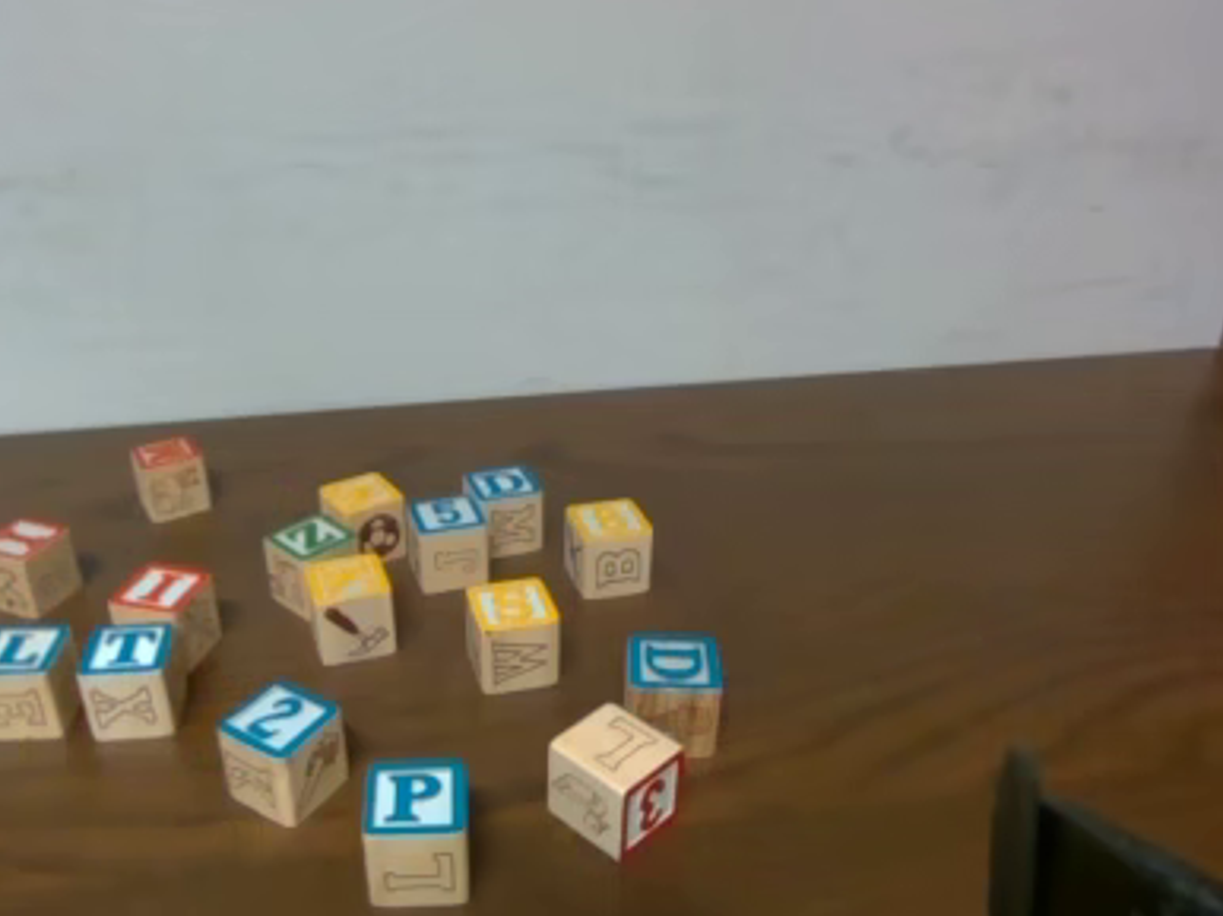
A gripper closing on the pale wooden cube located at [280, 740] needs an opening of about 46 mm.
Side to side, the width of the red-faced cube located at [613, 759] is about 43 mm.
